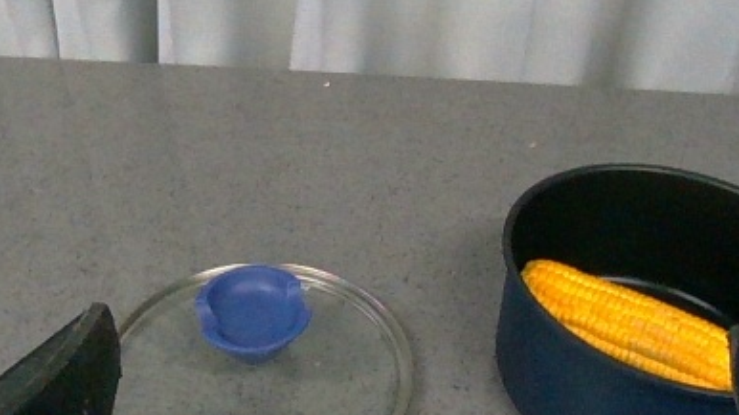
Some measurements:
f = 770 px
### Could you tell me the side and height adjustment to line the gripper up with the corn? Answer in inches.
right 5.5, down 7.1

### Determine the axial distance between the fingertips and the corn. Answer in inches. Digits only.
7.9

